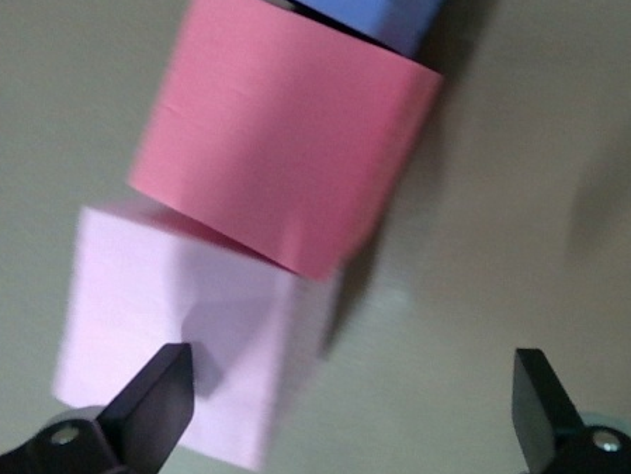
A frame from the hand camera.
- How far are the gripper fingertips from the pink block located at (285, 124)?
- From the end effector fingertips to the pink block located at (285, 124) it is 80 millimetres.
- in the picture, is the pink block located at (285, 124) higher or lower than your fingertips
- The pink block located at (285, 124) is higher in the picture.
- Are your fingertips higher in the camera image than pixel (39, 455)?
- Yes.
